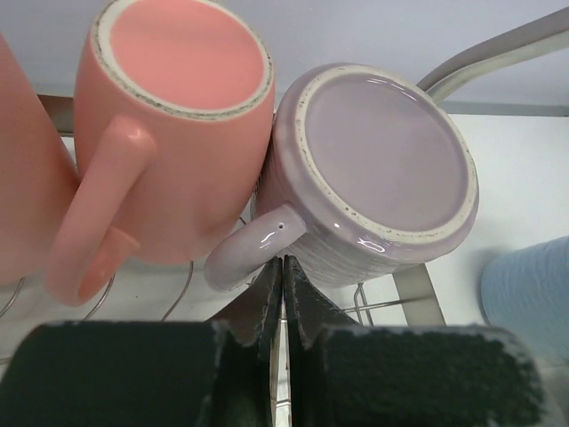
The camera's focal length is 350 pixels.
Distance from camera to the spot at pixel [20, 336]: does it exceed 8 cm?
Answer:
yes
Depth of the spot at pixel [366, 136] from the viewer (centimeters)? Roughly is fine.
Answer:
16 cm
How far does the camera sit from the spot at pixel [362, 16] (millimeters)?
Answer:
291 mm
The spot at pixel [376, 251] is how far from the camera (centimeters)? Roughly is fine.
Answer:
14 cm
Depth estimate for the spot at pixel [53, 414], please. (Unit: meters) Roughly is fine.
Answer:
0.03 m
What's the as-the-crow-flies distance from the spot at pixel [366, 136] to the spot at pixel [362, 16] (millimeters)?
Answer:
192 mm
